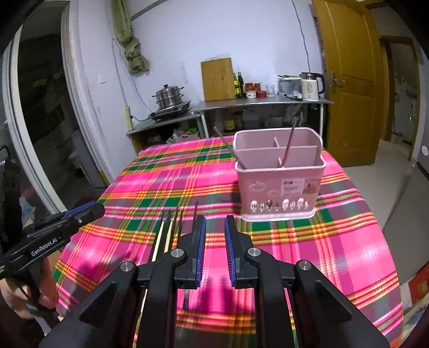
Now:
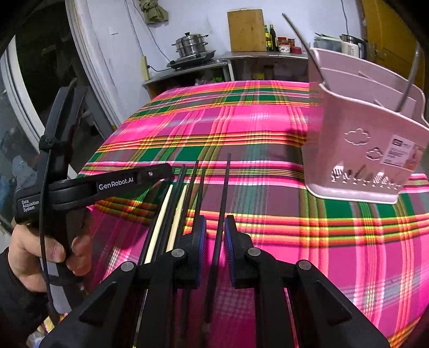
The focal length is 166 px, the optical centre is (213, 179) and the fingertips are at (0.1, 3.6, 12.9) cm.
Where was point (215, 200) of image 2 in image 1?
[189, 229]
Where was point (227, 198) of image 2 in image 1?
[195, 227]
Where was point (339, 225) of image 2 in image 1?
[260, 235]
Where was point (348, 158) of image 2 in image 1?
[257, 198]
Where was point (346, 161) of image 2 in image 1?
[256, 200]
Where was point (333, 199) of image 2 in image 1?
[258, 221]
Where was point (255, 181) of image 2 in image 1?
[211, 216]
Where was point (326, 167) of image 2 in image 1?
[246, 204]
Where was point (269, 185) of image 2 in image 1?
[218, 217]
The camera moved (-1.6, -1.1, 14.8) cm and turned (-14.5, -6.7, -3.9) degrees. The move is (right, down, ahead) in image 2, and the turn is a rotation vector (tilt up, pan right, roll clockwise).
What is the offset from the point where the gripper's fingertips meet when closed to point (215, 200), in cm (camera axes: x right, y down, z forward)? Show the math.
Same point in image 1: (189, 229)
Lens distortion: too large to triangulate
Estimated depth: about 18.0 cm
Right of the camera = (x - centre x) * depth / focal length = (215 - 213) * 18.0 / 166 = 0.2 cm
Down from the camera = (y - centre y) * depth / focal length = (200 - 179) * 18.0 / 166 = 2.3 cm
From the fingertips = (right, down, depth) - fingertips = (0.2, 2.3, 18.0) - (0.1, 3.6, 12.9) = (0.1, -1.3, 5.1) cm
Between the fingers? no
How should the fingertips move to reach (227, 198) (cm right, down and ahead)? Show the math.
Same point in image 1: (195, 227)
Lens distortion: too large to triangulate
Estimated depth: about 17.9 cm
Right of the camera = (x - centre x) * depth / focal length = (227 - 213) * 17.9 / 166 = 1.5 cm
Down from the camera = (y - centre y) * depth / focal length = (198 - 179) * 17.9 / 166 = 2.0 cm
From the fingertips = (right, down, depth) - fingertips = (1.5, 2.0, 17.9) - (0.1, 3.6, 12.9) = (1.4, -1.6, 5.0) cm
Between the fingers? no
